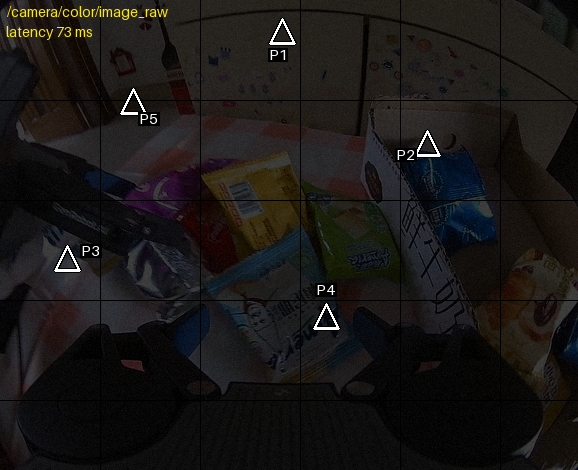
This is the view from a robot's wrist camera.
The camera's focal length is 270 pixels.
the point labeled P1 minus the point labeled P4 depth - 74 mm
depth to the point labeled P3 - 226 mm
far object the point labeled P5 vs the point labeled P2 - the point labeled P5
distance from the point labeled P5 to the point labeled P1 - 1182 mm
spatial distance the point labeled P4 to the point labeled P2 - 187 mm
